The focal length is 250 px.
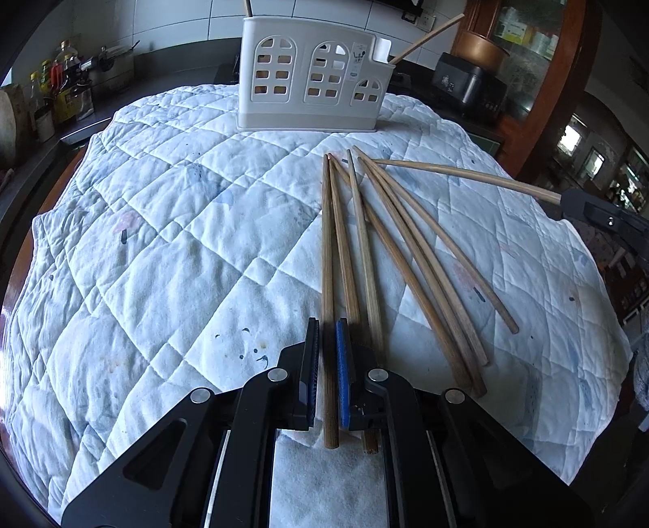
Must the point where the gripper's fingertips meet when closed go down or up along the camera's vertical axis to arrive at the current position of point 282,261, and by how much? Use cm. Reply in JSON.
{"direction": "up", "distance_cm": 3.5}

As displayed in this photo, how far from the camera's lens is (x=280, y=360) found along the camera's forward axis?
0.301 ft

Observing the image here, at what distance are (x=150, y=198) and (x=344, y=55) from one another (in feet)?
0.813

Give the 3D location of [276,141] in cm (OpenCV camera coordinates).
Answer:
(-5.6, -13.1, 24.6)

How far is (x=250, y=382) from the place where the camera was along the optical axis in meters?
0.073

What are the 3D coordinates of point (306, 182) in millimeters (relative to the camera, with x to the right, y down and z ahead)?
(-18, -69, 207)

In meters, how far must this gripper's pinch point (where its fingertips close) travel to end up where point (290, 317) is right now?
0.020

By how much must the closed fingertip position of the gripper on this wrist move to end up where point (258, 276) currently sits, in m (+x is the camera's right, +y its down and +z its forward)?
(-0.040, -0.026, 0.013)

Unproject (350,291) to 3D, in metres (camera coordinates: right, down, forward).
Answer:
(0.013, 0.016, 0.143)

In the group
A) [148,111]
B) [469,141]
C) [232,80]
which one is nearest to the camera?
[148,111]

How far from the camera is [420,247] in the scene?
0.181 metres

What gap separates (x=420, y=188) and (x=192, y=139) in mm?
259

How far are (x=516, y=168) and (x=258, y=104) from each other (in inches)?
42.85

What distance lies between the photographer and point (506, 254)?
208 mm

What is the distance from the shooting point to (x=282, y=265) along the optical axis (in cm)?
15.2

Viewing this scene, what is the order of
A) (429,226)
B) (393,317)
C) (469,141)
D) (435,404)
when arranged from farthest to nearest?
1. (469,141)
2. (429,226)
3. (393,317)
4. (435,404)

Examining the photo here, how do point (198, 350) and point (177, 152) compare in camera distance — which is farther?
point (177, 152)

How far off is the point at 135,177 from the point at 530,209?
53.2 cm

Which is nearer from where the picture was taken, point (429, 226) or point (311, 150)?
point (429, 226)

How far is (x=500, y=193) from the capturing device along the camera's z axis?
300 mm

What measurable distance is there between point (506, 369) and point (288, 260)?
16.8 cm

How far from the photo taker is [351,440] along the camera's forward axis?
0.318 ft

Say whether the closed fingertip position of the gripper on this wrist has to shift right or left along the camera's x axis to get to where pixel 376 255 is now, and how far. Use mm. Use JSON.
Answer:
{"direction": "right", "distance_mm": 33}

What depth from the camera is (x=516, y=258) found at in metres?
0.208

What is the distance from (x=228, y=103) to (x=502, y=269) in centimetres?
42.8

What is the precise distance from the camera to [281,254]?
156 millimetres
